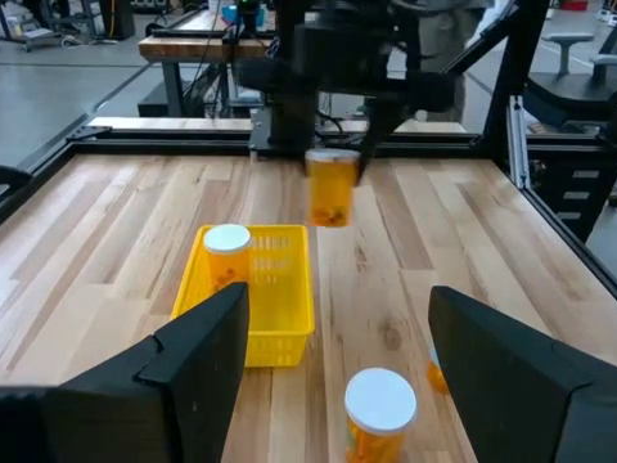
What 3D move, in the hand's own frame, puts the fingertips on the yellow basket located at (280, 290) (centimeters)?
left by 3.9 cm / down by 15.0 cm / forward by 29.8 cm
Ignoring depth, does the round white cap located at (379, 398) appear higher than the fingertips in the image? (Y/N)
N
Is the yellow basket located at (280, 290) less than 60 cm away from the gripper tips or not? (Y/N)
Y
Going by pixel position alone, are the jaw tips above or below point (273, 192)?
below
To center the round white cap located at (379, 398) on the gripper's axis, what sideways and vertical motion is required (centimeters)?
right by 3.6 cm / down by 13.3 cm
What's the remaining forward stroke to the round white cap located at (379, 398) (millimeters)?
118 mm
